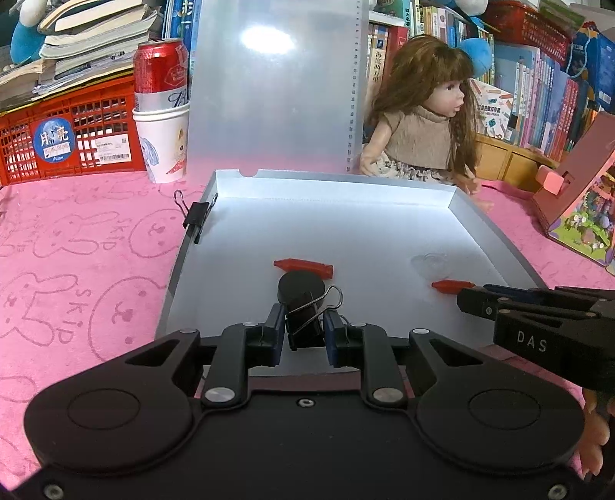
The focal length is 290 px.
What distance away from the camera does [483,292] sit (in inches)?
6.91

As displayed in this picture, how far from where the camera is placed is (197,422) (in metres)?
0.049

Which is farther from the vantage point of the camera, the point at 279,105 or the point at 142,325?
the point at 279,105

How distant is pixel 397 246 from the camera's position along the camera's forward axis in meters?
0.266

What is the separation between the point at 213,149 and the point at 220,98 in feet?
0.213

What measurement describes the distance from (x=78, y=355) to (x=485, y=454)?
0.707 feet

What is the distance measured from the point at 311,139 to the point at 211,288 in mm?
230

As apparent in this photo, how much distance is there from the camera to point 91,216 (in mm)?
259

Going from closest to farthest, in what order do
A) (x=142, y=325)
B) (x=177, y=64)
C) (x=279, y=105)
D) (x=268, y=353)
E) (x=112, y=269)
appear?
(x=268, y=353) → (x=142, y=325) → (x=112, y=269) → (x=177, y=64) → (x=279, y=105)

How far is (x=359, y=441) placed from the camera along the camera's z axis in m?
0.045

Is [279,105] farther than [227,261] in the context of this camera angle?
Yes

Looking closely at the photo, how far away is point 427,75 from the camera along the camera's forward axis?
10.87 inches

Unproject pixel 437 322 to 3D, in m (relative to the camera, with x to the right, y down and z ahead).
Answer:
(0.100, 0.061, 0.196)

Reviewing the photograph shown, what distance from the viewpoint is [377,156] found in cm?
36.1

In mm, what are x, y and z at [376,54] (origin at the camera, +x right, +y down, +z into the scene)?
(105, -281, 354)

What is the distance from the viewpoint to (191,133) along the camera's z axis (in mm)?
316

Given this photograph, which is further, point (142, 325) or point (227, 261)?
point (227, 261)

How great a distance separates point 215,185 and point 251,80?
0.145 metres

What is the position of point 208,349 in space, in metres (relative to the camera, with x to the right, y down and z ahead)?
(-0.033, 0.037, 0.089)

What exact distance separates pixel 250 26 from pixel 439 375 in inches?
15.53

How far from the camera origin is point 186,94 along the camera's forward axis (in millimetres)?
295

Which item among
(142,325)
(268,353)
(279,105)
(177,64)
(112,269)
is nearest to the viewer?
(268,353)

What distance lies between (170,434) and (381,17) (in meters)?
0.475
